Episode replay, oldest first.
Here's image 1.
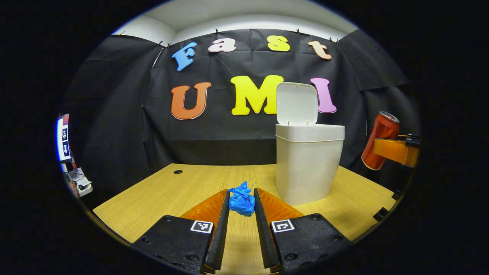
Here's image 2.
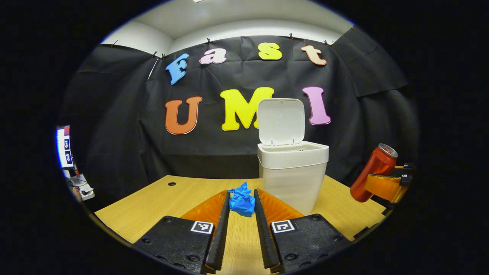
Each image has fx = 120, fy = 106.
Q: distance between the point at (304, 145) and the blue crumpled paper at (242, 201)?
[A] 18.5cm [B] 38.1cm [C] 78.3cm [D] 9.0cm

B

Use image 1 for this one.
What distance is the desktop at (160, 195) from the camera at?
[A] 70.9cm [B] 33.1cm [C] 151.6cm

B

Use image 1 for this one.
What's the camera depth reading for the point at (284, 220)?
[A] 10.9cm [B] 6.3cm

B

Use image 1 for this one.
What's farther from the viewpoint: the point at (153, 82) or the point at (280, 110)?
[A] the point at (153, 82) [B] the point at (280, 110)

A

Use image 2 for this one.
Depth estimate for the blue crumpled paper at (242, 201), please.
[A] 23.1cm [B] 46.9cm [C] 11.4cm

C

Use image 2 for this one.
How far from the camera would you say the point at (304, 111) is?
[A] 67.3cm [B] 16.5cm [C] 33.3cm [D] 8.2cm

A

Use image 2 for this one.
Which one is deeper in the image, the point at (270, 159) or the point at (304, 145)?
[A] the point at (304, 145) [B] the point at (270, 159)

A

